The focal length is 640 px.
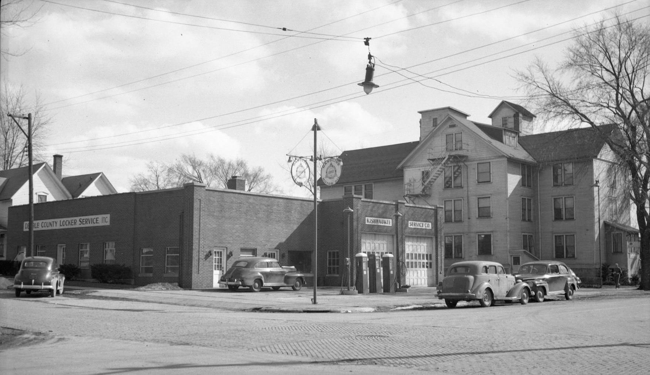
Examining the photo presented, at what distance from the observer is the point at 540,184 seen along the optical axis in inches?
2124

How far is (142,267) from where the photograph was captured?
3506cm

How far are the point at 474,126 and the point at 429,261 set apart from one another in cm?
1509

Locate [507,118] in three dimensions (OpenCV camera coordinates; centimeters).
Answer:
(1750, -664, 6178)

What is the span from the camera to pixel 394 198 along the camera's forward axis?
194 ft

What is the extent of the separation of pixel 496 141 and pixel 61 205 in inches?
1340

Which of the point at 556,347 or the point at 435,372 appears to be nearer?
the point at 435,372

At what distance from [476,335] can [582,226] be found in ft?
134

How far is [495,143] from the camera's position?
52125 mm

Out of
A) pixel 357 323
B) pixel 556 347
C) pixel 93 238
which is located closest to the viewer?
pixel 556 347

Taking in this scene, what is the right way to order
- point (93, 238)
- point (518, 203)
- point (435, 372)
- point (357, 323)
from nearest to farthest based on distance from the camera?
point (435, 372), point (357, 323), point (93, 238), point (518, 203)

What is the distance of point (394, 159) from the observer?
201 feet

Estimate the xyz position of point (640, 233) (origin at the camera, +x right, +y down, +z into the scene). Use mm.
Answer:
(20683, 3022, 42156)

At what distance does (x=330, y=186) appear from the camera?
64.1 metres

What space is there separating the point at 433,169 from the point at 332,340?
4225cm

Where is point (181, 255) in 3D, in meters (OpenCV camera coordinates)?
(-7.41, 3.52, 33.09)

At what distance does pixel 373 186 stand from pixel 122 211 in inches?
1151

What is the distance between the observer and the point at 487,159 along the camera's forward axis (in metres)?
52.0

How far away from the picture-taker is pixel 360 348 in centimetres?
1177

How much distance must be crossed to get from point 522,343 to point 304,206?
27127mm

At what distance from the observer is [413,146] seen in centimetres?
6191

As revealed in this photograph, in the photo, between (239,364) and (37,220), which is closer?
(239,364)

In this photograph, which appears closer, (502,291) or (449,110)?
(502,291)
